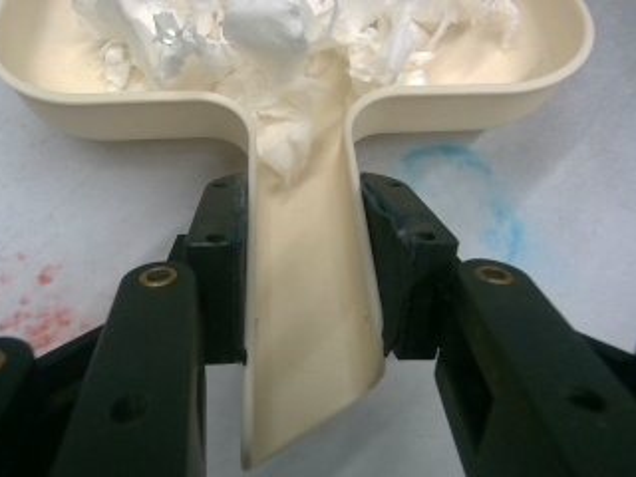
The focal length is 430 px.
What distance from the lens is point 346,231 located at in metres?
0.104

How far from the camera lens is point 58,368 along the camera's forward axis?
6.2cm

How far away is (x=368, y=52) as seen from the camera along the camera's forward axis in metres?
0.112

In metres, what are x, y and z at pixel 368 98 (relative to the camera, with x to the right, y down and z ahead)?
(0.012, -0.034, 0.106)

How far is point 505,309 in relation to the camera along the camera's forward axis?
68 mm

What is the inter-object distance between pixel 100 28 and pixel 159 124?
0.039 meters

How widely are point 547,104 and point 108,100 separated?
0.146m

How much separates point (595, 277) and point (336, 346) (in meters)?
0.098

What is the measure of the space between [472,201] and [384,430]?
7.8 centimetres

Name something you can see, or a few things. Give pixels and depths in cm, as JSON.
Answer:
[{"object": "crumpled white paper", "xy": [277, 38], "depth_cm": 10.2}]

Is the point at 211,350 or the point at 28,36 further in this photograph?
the point at 28,36

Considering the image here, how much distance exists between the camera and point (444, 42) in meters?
0.129

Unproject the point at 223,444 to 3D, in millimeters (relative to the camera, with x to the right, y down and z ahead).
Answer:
(-27, 58, 120)

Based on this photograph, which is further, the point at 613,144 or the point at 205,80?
the point at 613,144

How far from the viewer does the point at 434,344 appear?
84 mm

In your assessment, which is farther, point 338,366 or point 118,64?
point 118,64

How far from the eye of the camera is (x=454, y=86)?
0.106 m

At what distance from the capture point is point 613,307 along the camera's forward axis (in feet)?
0.468
